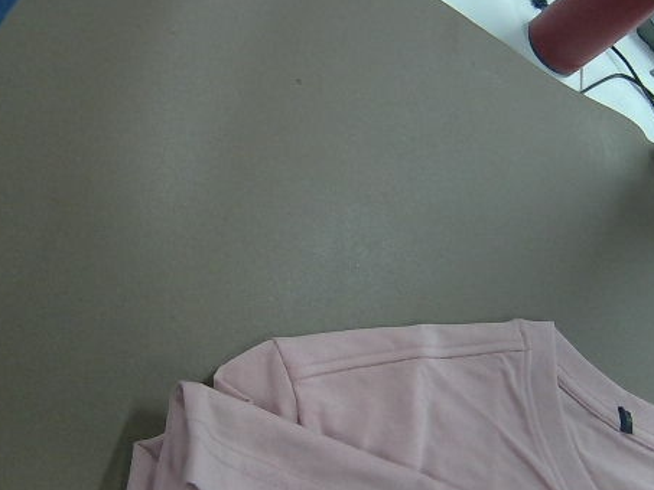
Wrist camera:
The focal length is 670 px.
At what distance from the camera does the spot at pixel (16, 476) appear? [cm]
19.4 cm
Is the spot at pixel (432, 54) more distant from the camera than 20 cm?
Yes
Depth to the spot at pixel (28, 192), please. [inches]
9.0 in
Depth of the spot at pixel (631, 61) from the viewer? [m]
0.712 m
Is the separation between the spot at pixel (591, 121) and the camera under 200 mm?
No
